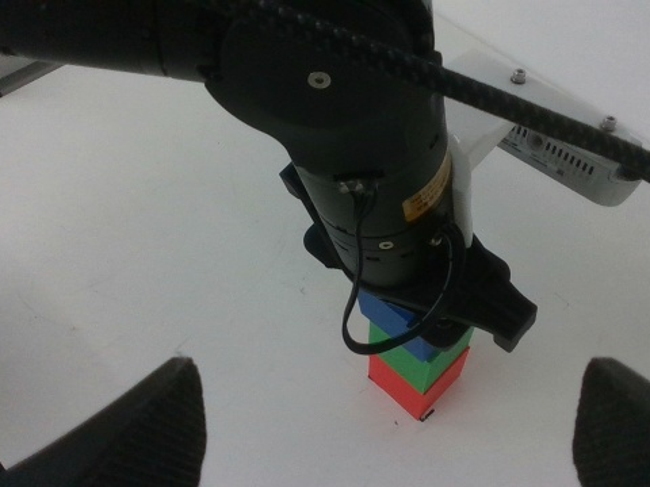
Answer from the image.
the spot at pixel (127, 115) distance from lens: 25 inches
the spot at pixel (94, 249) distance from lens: 21 inches
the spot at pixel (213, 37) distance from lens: 6 inches
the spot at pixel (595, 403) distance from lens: 4 inches
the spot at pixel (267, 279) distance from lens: 20 inches
